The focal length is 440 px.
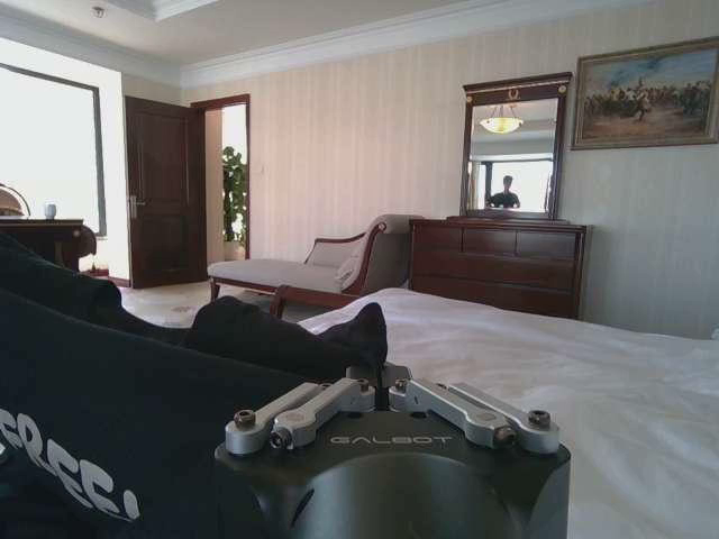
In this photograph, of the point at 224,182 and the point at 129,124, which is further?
the point at 224,182

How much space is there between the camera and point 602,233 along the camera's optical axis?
2.975 metres

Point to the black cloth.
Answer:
[281, 338]

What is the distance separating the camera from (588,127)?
2.942 metres

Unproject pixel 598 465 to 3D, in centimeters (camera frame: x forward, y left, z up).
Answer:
(54.5, -30.4, -24.1)

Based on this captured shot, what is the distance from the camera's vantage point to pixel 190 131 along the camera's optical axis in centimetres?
503.8

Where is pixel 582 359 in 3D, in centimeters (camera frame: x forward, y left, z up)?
(94.6, -49.3, -18.8)

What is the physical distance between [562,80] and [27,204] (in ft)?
15.599

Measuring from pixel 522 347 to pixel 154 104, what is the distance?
4898mm

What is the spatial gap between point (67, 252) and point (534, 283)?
10.636 feet

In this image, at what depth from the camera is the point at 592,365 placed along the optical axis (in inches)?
35.44

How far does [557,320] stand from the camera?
133.3 cm

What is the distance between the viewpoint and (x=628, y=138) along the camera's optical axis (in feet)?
9.276

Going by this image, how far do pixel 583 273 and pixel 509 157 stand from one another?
976 mm

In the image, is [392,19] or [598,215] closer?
[598,215]

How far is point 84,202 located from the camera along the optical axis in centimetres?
491.1

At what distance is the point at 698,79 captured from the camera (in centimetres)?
261.5
